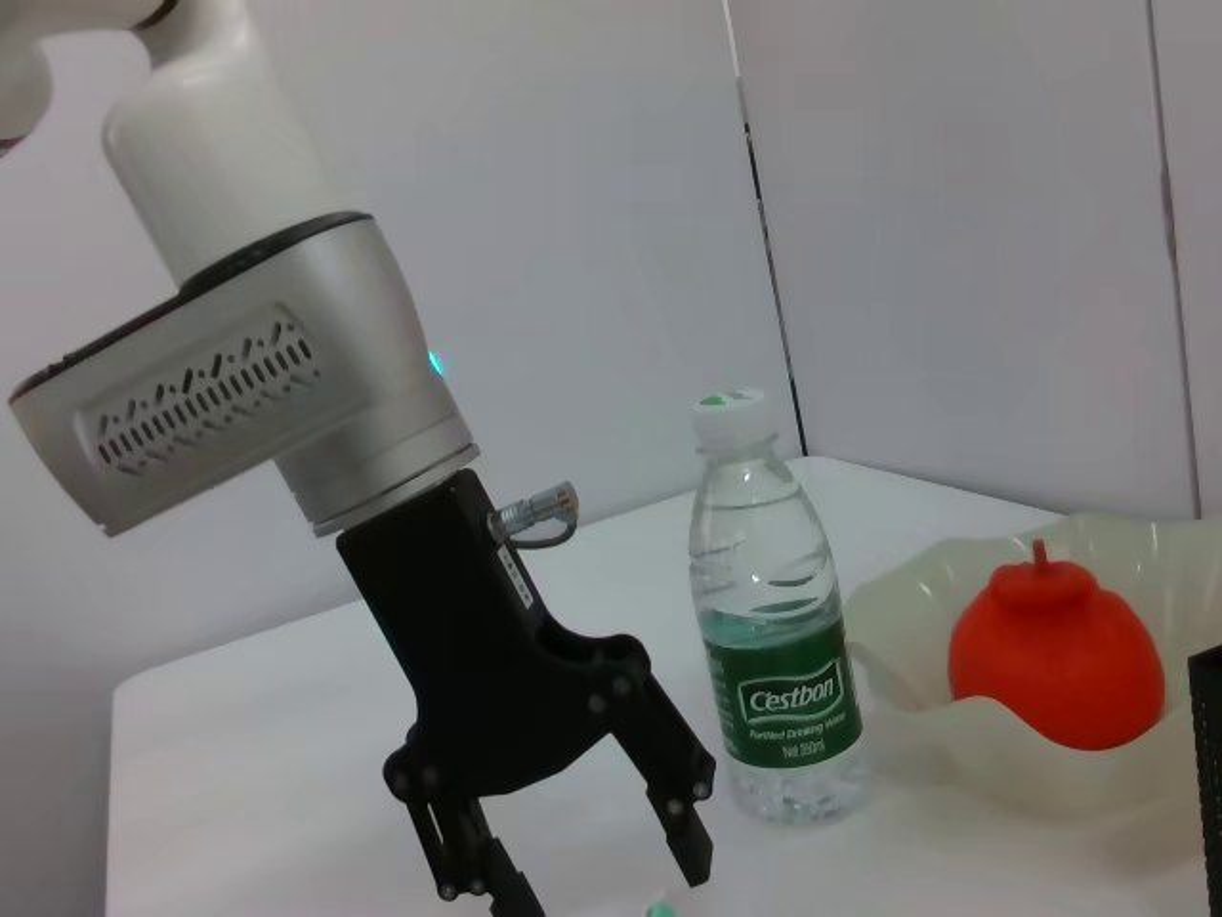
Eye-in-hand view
Actual length of the bottle, please. I need it in inches. 7.1 in.
Set the gripper width for the bottle: how wide is it, in inches? 2.3 in.
Please report the distance between the lens and the orange. I need it in inches. 18.9 in.
From the camera's point of view, is the pale green fruit plate or the bottle farther away? The pale green fruit plate.
How far is the orange at x=1054, y=660 located from the pale green fruit plate at x=917, y=602, in inches? 3.7 in.
